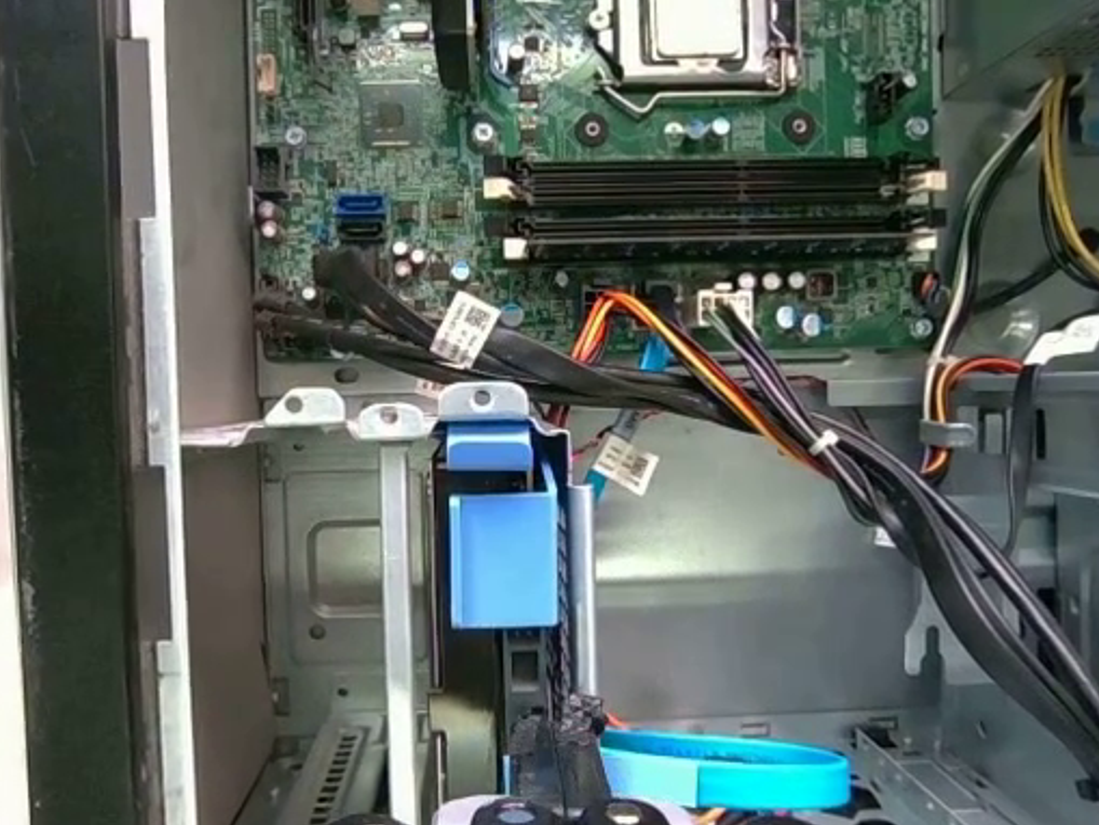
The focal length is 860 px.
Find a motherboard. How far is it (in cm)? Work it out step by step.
Pixel: (540, 98)
Edges: (255, 122), (931, 122)
Size in pixels = 931 - 255 = 676 px
Real size ≈ 24.4 cm
Depth = focal length · real size / size in pixels = 860 · 24.4 / 676 = 31.0 cm
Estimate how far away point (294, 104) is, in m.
0.302
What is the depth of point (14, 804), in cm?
32.3
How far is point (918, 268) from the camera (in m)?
0.313
